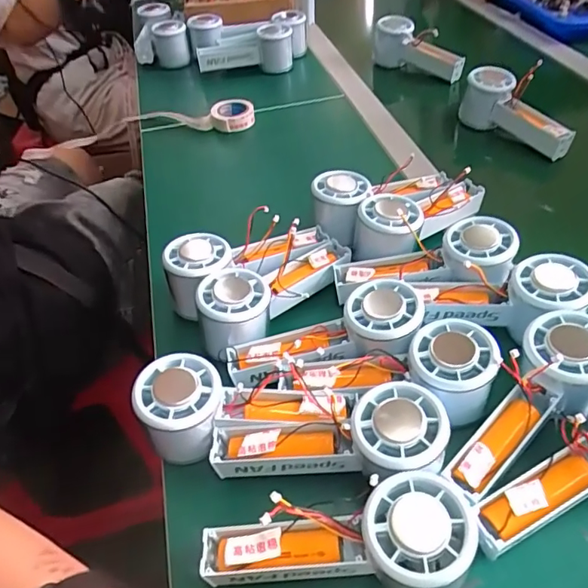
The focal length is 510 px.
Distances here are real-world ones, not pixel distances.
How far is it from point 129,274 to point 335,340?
0.33 m

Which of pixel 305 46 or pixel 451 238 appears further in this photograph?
pixel 305 46

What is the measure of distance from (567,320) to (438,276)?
0.11 meters

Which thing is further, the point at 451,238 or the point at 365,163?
the point at 365,163

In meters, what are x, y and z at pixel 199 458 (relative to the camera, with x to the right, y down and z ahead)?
(-0.066, 0.115, 0.353)

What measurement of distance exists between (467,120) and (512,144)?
6.4cm

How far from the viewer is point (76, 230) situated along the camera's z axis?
60.5 cm

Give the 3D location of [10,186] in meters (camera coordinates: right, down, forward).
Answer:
(-0.438, -0.166, 0.780)

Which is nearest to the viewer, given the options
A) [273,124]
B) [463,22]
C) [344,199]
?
[344,199]

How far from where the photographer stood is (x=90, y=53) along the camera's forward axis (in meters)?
1.24

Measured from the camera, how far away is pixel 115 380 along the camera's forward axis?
745mm

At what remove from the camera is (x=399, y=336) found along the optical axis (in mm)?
353

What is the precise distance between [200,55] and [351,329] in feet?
1.98

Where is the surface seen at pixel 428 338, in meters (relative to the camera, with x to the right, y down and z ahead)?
(0.093, 0.031, 0.350)

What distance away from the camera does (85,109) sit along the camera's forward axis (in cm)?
123.2

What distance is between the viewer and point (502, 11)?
89.7cm

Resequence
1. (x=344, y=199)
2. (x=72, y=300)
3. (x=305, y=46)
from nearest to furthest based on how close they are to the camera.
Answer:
(x=344, y=199) < (x=72, y=300) < (x=305, y=46)

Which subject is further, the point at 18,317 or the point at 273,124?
the point at 273,124

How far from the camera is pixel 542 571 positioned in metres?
0.29

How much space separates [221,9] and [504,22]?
501 mm

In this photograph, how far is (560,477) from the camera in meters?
0.30

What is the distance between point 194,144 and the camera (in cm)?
70.3

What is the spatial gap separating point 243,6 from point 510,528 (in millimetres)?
827
